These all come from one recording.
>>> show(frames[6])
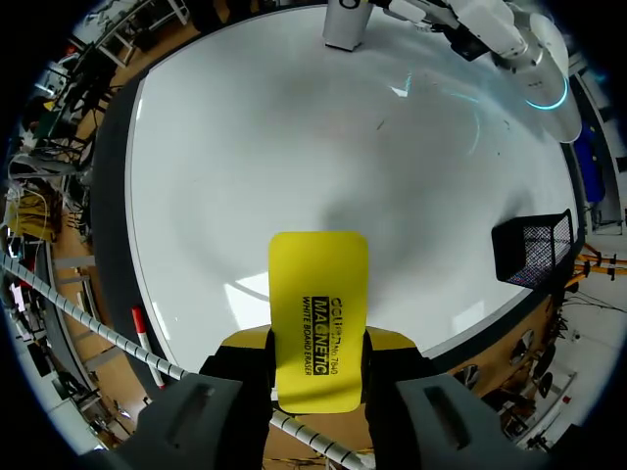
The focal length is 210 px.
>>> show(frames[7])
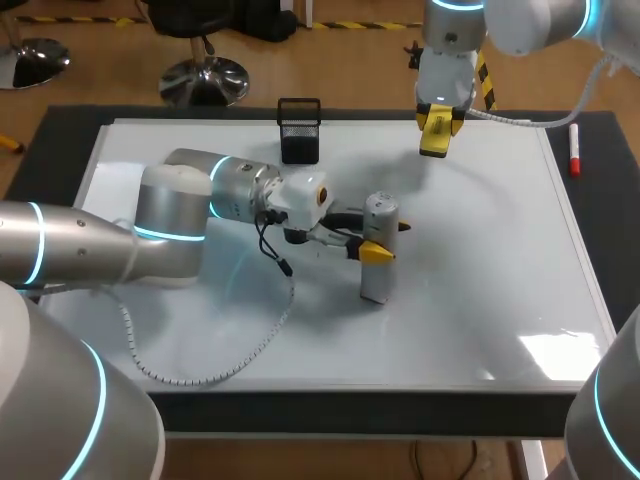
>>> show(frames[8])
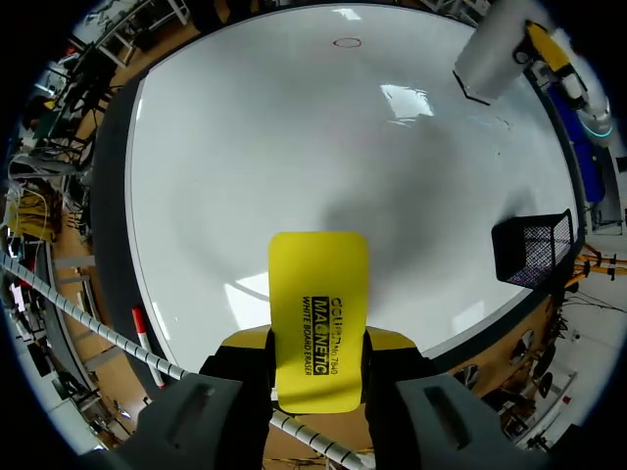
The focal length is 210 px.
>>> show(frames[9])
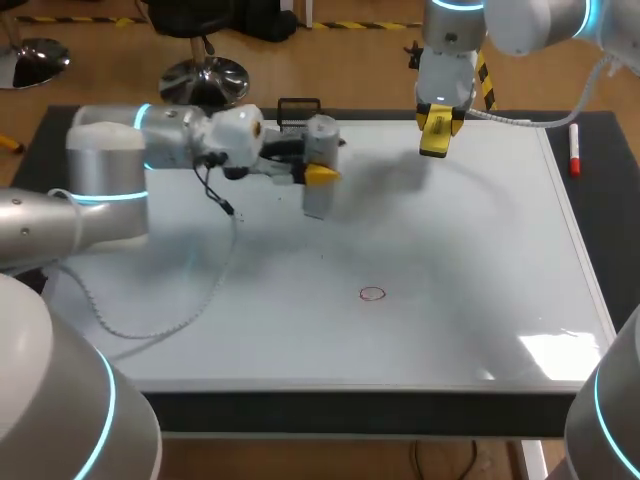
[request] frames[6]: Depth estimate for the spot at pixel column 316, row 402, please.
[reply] 3.3 inches
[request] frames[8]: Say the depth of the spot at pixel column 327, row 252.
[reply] 3.6 inches
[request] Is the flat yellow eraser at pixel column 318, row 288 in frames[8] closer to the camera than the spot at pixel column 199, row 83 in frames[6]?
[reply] Yes
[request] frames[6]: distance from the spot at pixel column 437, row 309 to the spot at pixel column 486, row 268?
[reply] 3.3 inches
